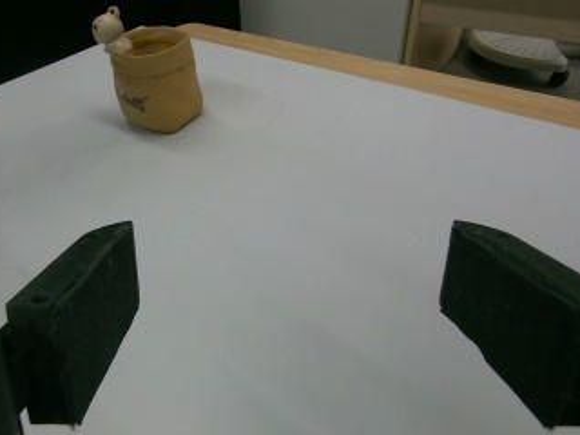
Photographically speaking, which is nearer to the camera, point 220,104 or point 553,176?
point 553,176

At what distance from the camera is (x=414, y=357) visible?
20.4cm

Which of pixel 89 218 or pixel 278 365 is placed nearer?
pixel 278 365

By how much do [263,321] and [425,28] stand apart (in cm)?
148.2

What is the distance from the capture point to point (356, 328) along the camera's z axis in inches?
8.51

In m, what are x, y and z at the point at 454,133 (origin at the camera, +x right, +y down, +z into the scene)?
(0.140, -0.072, 0.352)

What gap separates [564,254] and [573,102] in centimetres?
24.2

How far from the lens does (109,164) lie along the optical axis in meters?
0.335

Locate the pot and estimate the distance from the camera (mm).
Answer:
(154, 77), 331 mm

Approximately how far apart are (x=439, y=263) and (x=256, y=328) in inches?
4.66

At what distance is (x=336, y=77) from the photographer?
0.439 metres

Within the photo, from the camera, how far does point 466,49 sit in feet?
6.124

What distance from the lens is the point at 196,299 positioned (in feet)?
0.756

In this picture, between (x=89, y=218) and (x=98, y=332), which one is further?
(x=89, y=218)

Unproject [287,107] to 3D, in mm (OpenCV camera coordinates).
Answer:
(-3, -110, 396)

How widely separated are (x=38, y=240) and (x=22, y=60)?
90.6cm

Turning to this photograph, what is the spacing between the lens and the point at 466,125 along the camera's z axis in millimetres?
359

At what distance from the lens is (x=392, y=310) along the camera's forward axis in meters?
0.224
